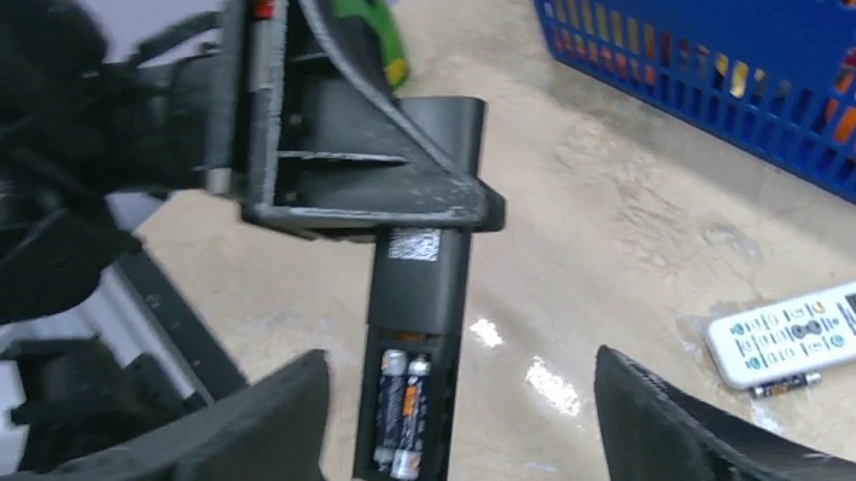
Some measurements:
Operator: Between the white screen remote and the image centre, which has the larger pixel x-coordinate, the object or the centre?
Robot: the object
Operator: Moving the white screen remote the greatest distance sideways to touch a side border, which border, right or left, would it touch?
Robot: left
Operator: If this photo were flipped upside down, would the white screen remote appear below the dark battery located at (405, 463)?
Robot: yes
Operator: Using top-left origin pixel coordinates, which of the white screen remote or the dark battery located at (405, 463) has the minimum vertical coordinate?
Robot: the white screen remote
